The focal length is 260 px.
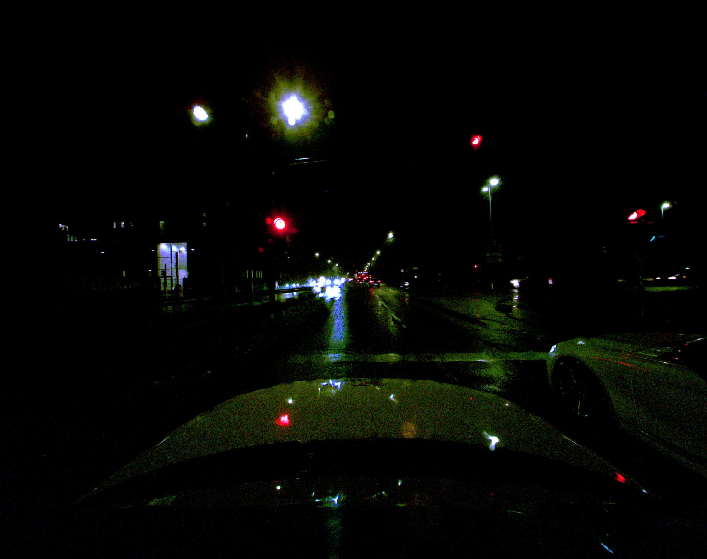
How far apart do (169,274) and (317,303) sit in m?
22.6

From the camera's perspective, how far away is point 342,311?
1236 cm

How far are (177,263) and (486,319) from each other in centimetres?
3089

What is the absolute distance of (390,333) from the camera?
24.3ft

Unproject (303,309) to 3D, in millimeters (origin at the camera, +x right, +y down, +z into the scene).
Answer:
(-2379, 1332, 11464)

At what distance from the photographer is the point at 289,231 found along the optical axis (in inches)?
345

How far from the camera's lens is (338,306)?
48.0 feet

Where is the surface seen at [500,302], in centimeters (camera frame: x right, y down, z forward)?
(819, 137, 1526)

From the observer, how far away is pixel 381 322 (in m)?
9.20

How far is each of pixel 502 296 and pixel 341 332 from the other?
14.9 m

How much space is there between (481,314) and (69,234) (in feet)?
37.7

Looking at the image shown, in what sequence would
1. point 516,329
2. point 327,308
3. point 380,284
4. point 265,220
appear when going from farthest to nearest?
point 380,284 → point 327,308 → point 265,220 → point 516,329

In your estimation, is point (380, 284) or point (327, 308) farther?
point (380, 284)

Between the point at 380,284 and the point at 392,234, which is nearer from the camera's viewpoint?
the point at 380,284

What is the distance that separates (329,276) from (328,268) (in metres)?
1.22

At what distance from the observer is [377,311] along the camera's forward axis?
41.0ft

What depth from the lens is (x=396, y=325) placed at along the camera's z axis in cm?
863

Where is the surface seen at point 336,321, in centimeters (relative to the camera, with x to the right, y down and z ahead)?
(-77, 154, 954)

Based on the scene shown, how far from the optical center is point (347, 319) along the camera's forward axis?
10091mm

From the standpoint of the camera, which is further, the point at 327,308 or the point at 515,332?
the point at 327,308

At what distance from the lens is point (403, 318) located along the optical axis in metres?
10.1

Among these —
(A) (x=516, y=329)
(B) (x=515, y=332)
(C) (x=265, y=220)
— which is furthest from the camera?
(C) (x=265, y=220)

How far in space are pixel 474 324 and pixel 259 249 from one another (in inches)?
2432
